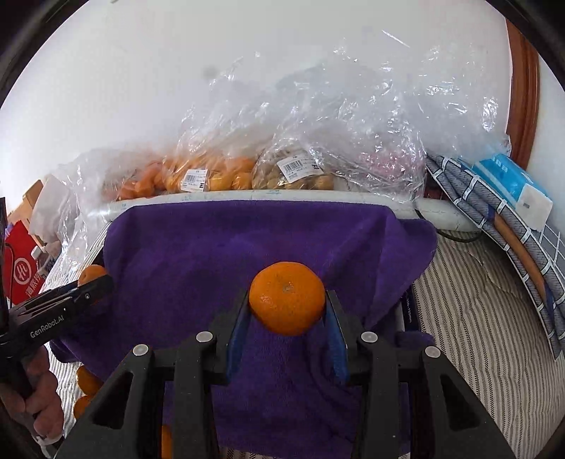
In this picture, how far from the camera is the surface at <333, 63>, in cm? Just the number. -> 19.6
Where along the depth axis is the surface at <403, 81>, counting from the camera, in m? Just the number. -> 0.153
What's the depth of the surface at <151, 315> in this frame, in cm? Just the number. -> 17.0
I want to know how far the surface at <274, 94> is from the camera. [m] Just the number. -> 0.272
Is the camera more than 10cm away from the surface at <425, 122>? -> yes
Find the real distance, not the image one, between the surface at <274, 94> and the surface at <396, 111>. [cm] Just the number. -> 18.2
